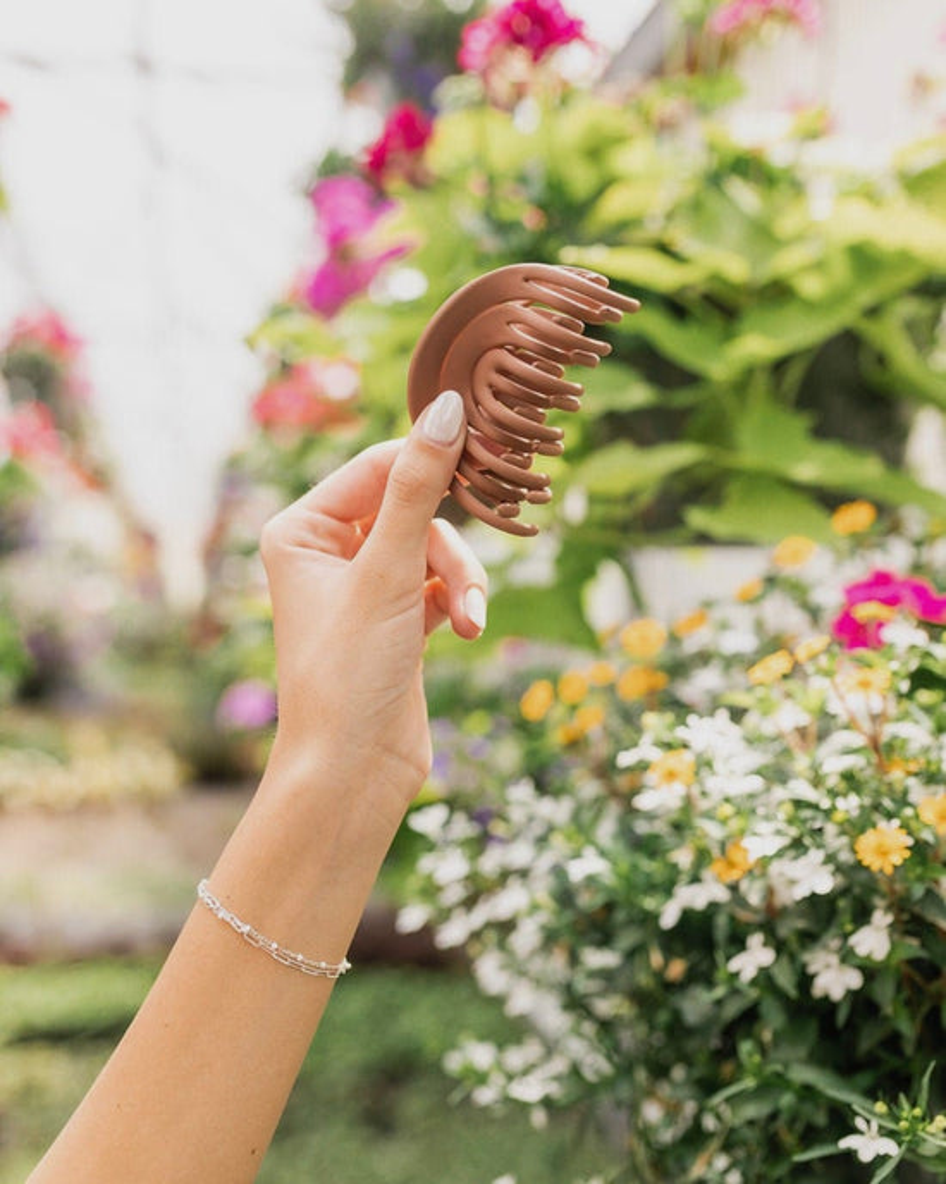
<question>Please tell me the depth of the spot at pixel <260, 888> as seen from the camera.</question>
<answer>Maybe 0.593 meters.</answer>
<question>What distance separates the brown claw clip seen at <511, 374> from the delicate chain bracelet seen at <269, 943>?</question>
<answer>They're about 0.210 meters apart.</answer>
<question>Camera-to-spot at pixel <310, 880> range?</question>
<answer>About 0.594 meters from the camera.</answer>
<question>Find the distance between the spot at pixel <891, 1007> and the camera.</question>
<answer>0.629 meters, roughly.</answer>
